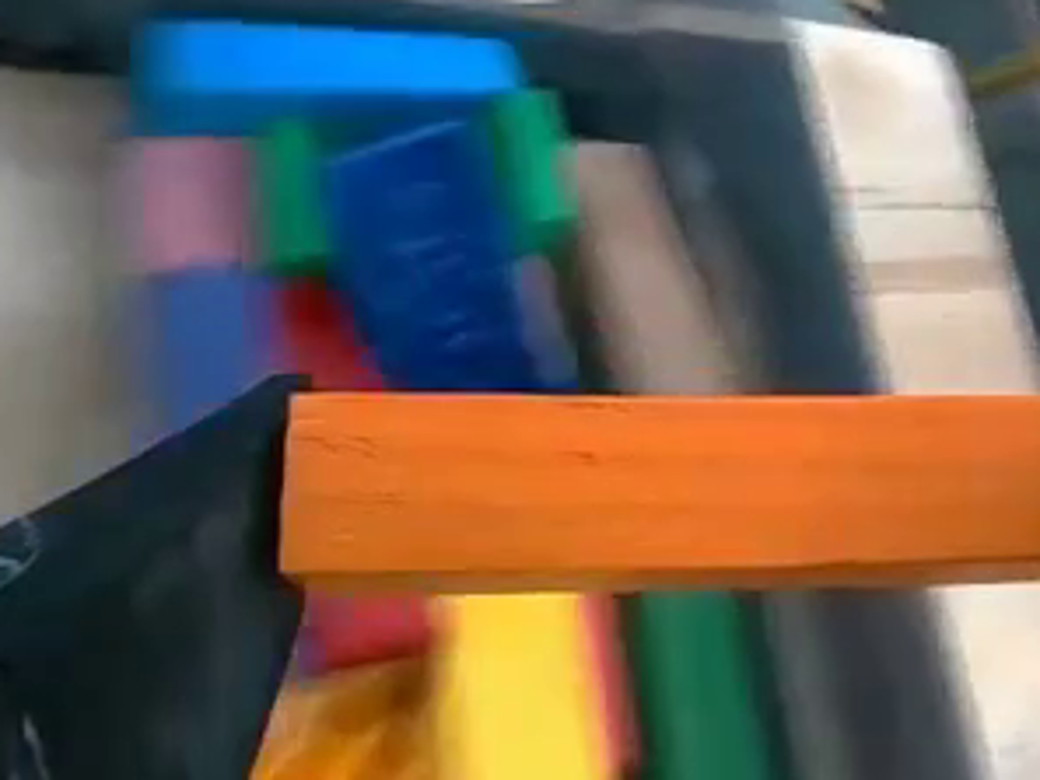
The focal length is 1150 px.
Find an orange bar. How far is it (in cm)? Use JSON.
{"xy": [709, 491], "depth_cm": 8.9}
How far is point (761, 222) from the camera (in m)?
0.313
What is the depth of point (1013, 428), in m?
0.094
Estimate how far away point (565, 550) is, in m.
0.086
